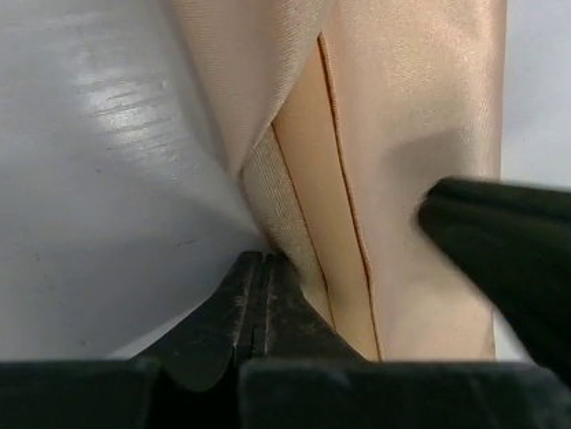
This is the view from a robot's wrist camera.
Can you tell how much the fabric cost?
No, I can't tell what the fabric cost from this photo.
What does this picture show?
It shows a close-up of folded peach-coloured fabric on a pale surface, with black gripper parts at the bottom and a blurry dark shape at the right.
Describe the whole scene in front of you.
A piece of smooth peach-coloured fabric with folded edges lies on a pale grey-white surface. Black gripper parts show along the bottom, with the dark tips close to the fabric's folds. Another dark, blurry object reaches in from the right, over the cloth.
How far from the spot at pixel (387, 127) is the point at (419, 73)? Roughly is fine.
The distance is about 17 mm.
